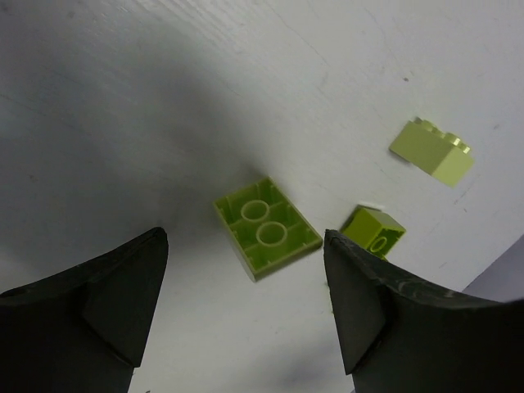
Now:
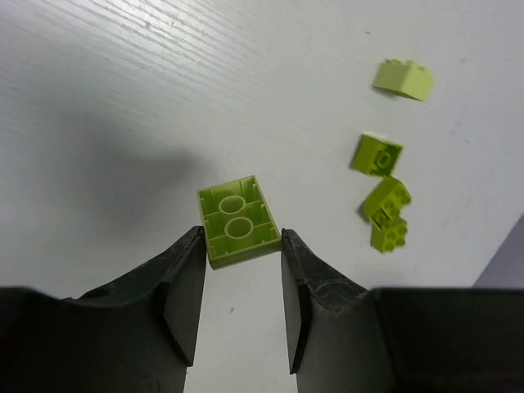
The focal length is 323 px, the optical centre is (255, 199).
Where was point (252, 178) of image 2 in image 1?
moved
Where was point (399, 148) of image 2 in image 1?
[401, 232]
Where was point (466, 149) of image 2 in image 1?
[461, 218]
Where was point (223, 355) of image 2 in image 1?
out of view
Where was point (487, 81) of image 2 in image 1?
[510, 150]
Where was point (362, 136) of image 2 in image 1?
[358, 207]
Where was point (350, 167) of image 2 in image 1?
hidden
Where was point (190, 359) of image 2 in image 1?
on the gripper
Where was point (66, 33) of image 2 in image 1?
out of view
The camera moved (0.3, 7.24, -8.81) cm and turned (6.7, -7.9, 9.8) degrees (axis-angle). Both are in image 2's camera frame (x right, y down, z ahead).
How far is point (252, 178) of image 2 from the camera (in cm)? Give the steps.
Match in image 1: it moved, so can't triangulate
Depth by eye ~ 16.6 cm
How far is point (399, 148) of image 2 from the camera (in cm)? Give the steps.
Match in image 1: (401, 232)
Lens distortion: small
Corrected for the turn = (401, 232) rotated by (-6.7, 7.9, -9.8) degrees = (469, 243)
Parallax in y = 243 - 148 = 95 px
Pixels from centre = 243 - 199 = 44 px
Depth = (focal length * move down - pixels from centre * move ahead) / parallax = (323 * 7.24 - 44 * (-8.81)) / 95 = (2338.52 - (-387.64)) / 95 = 2726.16 / 95 = 28.7 cm
